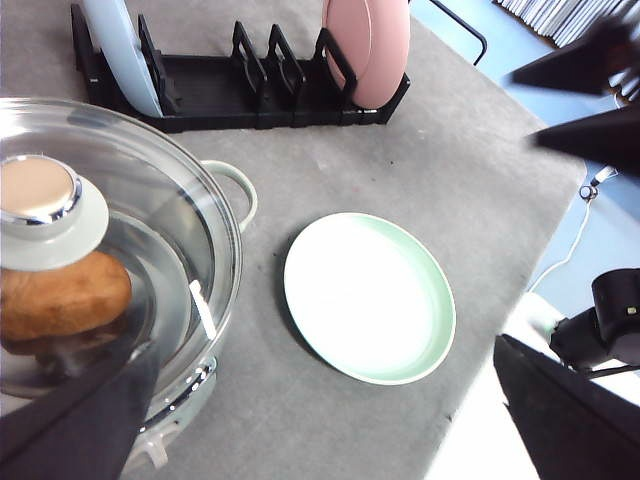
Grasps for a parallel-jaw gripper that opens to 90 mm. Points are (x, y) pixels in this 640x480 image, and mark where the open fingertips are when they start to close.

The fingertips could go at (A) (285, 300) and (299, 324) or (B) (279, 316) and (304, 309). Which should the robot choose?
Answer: B

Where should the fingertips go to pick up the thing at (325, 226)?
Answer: [[297, 228], [319, 248]]

